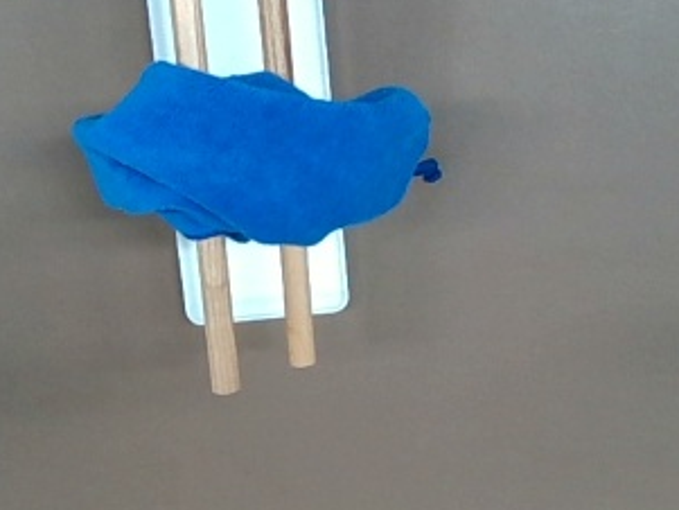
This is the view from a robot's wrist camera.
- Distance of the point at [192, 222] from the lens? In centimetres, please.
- Around 41.6 centimetres.
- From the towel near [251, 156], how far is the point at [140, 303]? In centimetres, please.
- The distance is about 20.3 centimetres.
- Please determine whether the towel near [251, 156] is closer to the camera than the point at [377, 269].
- yes
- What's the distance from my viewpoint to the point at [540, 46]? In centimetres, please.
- Somewhere near 54.9 centimetres.
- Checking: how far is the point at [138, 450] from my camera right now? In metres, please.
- Approximately 0.585 metres.
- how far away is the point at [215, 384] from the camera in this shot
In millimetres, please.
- The camera is 446 millimetres from the point at [215, 384].
